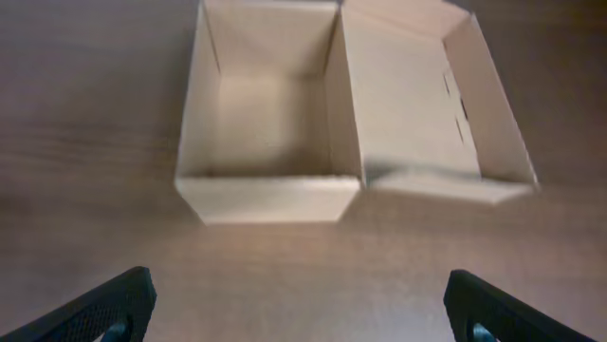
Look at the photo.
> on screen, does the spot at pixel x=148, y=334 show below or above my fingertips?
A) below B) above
A
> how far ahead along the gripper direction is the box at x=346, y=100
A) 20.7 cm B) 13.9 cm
A
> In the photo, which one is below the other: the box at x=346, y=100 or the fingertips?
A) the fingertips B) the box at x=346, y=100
A
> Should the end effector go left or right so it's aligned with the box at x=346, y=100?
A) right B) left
A
